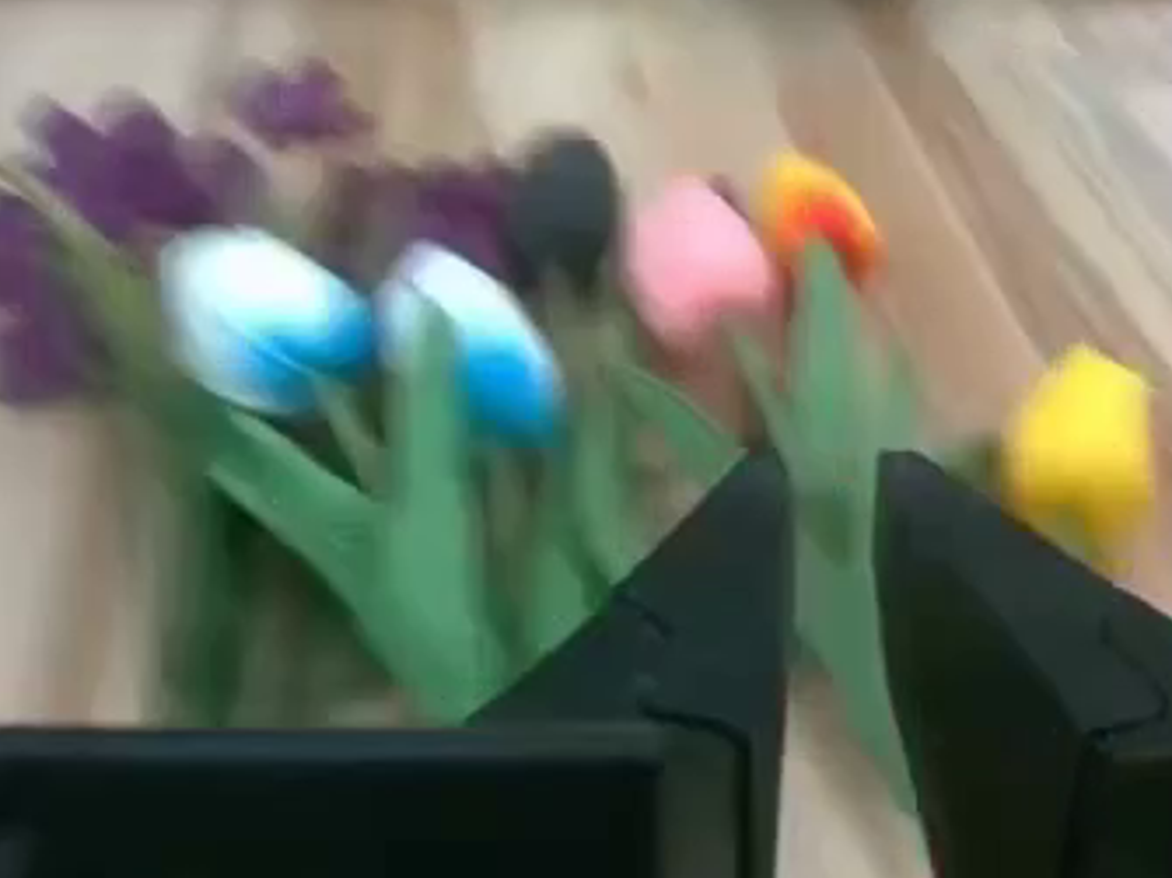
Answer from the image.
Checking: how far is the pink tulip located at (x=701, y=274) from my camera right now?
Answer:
26.9 cm.
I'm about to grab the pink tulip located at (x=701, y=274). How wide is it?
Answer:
3.3 cm.
